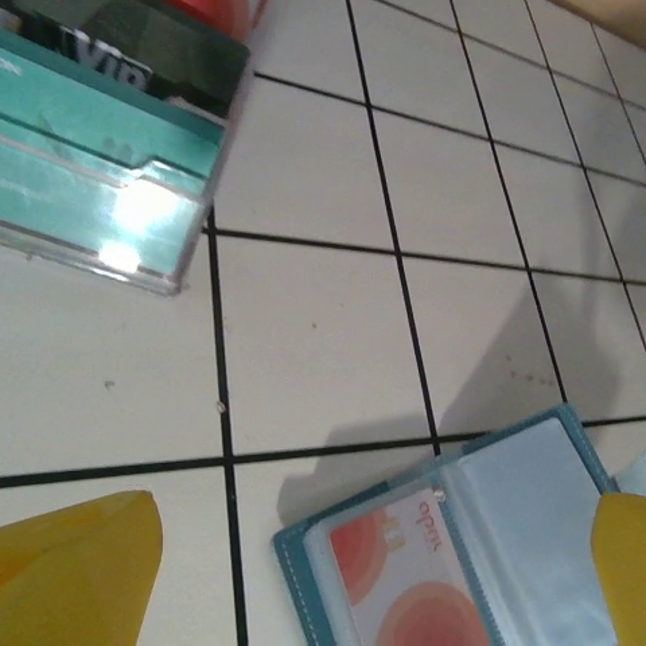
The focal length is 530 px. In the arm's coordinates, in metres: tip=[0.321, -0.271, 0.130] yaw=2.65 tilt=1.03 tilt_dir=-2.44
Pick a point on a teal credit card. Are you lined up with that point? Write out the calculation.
Teal credit card: pixel (72, 171)
Going straight down, the gripper lands at: (195, 552)
Offset right in the image ≈ -0.068 m
Offset up in the image ≈ 0.117 m
Image right, in the arm's axes = (cos(yaw), sin(yaw)) = (cos(2.65), sin(2.65)) = (-0.882, 0.472)
Image up, in the arm's axes = (-sin(yaw), cos(yaw)) = (-0.472, -0.882)
Move = offset right × image right + offset up × image up = -0.068 × (-0.882, 0.472) + 0.117 × (-0.472, -0.882) = (0.005, -0.135) m
Goal = tip + move = (0.321, -0.271) + (0.005, -0.135) = (0.326, -0.406) m
Distance to move = √(0.005² + (-0.135)²) = 0.135 m
Lined up (within 0.02 m)? 0.135 ≥ 0.02, so no
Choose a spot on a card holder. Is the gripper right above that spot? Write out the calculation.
Card holder: pixel (533, 582)
Going straight down, the gripper lands at: (195, 552)
Offset right in the image ≈ 0.148 m
Offset up in the image ≈ -0.009 m
Image right, in the arm's axes = (cos(yaw), sin(yaw)) = (cos(2.65), sin(2.65)) = (-0.882, 0.472)
Image up, in the arm's axes = (-sin(yaw), cos(yaw)) = (-0.472, -0.882)
Move = offset right × image right + offset up × image up = 0.148 × (-0.882, 0.472) + (-0.009) × (-0.472, -0.882) = (-0.126, 0.078) m
Goal = tip + move = (0.321, -0.271) + (-0.126, 0.078) = (0.195, -0.193) m
Distance to move = √((-0.126)² + 0.078²) = 0.148 m
Lined up (within 0.02 m)? 0.148 ≥ 0.02, so no
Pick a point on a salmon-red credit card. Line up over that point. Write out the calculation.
Salmon-red credit card: pixel (395, 555)
Going straight down, the gripper lands at: (195, 552)
Offset right in the image ≈ 0.077 m
Offset up in the image ≈ 0.000 m
Image right, in the arm's axes = (cos(yaw), sin(yaw)) = (cos(2.65), sin(2.65)) = (-0.882, 0.472)
Image up, in the arm's axes = (-sin(yaw), cos(yaw)) = (-0.472, -0.882)
Move = offset right × image right + offset up × image up = 0.077 × (-0.882, 0.472) + 0.000 × (-0.472, -0.882) = (-0.068, 0.036) m
Goal = tip + move = (0.321, -0.271) + (-0.068, 0.036) = (0.253, -0.235) m
Distance to move = √((-0.068)² + 0.036²) = 0.077 m
Lined up before moving (within 0.02 m)? 0.077 ≥ 0.02, so no
